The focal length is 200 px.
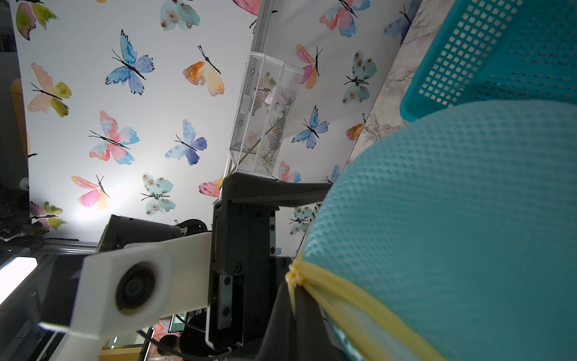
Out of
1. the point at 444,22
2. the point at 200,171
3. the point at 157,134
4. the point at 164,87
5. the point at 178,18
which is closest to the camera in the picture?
the point at 444,22

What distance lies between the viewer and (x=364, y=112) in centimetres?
72.1

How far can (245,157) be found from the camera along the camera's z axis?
0.507 m

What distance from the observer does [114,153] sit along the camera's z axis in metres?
0.627

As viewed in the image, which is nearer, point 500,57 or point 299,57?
point 500,57

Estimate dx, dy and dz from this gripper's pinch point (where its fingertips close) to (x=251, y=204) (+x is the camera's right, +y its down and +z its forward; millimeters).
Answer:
(-28, -34, 48)

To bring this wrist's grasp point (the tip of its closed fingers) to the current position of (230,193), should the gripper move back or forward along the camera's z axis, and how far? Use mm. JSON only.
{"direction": "forward", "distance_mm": 41}

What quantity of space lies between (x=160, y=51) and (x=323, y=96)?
48.2cm

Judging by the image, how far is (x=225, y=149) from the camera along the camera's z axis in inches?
27.32

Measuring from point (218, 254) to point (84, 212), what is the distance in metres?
0.831

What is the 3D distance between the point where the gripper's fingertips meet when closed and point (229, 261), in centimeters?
5.5

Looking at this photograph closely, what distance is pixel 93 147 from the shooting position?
608 mm

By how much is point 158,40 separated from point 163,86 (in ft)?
0.351

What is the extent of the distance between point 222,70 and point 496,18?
596 mm

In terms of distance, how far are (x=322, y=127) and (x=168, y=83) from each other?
0.496 m

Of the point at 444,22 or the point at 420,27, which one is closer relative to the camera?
the point at 444,22

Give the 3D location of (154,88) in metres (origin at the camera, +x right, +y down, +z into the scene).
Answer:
(-0.389, -0.243, 0.579)

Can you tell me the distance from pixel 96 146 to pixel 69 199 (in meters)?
0.198

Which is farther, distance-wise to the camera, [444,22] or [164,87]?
[164,87]

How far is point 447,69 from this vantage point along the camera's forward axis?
0.368 metres

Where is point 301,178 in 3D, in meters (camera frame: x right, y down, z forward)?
(0.047, -0.003, 0.803)

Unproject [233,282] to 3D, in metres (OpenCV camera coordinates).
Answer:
(-0.039, 0.067, 0.141)

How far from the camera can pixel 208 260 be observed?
0.475ft

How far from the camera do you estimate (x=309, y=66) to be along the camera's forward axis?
2.043 feet

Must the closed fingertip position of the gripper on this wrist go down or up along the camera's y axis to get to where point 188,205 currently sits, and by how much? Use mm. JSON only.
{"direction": "down", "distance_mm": 40}

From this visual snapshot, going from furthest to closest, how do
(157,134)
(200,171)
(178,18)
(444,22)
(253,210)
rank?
(200,171)
(157,134)
(178,18)
(444,22)
(253,210)

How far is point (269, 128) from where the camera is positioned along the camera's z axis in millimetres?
504
